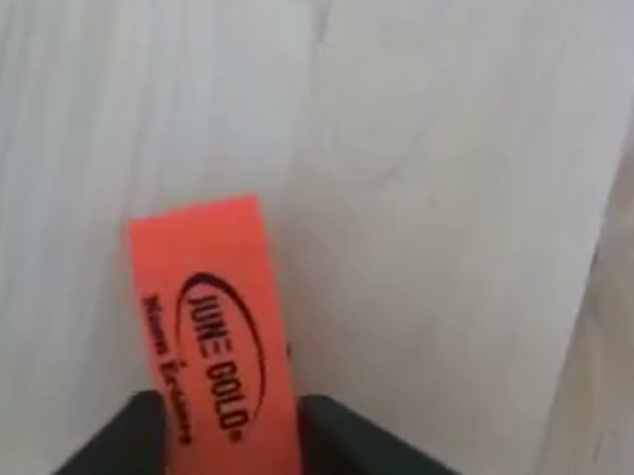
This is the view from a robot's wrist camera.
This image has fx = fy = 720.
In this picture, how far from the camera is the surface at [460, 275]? 102 mm
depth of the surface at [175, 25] 98 mm
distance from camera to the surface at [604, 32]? 105 mm
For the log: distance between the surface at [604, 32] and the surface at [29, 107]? 77 mm
